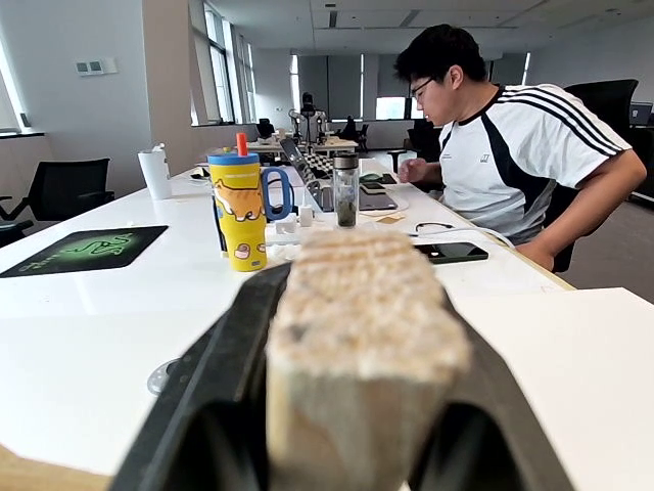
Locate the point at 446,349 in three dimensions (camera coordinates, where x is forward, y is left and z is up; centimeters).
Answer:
(6.2, -2.2, -1.8)

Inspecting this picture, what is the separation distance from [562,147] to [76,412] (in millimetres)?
1024

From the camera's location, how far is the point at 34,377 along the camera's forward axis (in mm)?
344

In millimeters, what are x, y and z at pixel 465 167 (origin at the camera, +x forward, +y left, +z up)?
(948, -403, 284)

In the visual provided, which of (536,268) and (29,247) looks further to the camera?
(29,247)

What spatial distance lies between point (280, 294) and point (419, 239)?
661 millimetres

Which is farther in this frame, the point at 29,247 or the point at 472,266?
the point at 29,247

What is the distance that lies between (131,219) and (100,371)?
0.74 meters

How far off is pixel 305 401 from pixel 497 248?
2.224 feet

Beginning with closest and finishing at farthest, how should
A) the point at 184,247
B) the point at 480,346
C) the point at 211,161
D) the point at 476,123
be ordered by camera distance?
the point at 480,346, the point at 211,161, the point at 184,247, the point at 476,123

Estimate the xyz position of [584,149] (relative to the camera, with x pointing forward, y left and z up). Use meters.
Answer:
(0.735, -0.594, 0.262)

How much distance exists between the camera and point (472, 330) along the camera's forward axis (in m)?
0.07

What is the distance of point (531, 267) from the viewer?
55.5 cm

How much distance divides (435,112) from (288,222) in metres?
0.59

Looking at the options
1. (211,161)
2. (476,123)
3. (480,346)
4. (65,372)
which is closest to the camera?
(480,346)

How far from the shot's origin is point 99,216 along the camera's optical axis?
3.256 feet

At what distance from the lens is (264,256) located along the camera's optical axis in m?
0.60

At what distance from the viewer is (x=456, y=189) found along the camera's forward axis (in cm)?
99.8

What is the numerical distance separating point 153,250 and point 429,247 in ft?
2.00

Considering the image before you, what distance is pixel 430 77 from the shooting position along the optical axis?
88.5 cm

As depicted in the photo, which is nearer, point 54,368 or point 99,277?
point 54,368

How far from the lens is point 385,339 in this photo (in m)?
0.06

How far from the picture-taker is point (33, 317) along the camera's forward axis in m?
0.46
